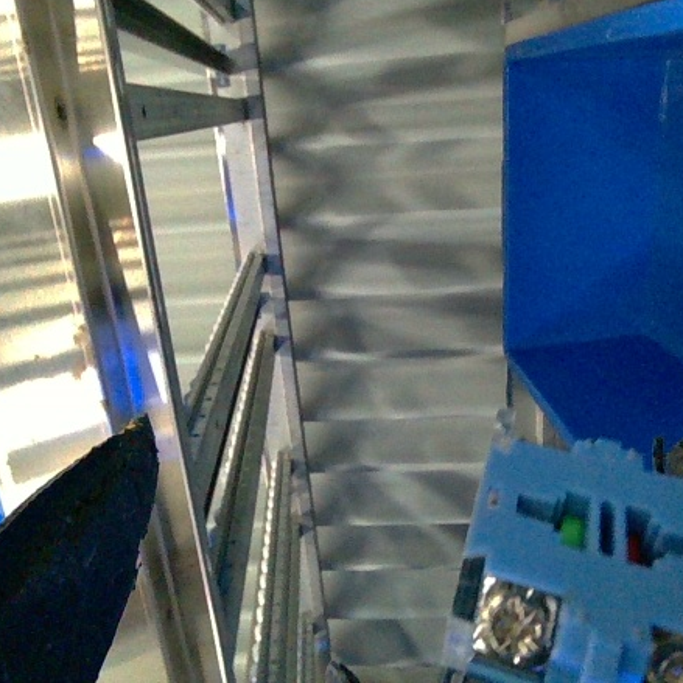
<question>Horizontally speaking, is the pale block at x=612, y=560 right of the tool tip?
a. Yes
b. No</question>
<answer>a</answer>
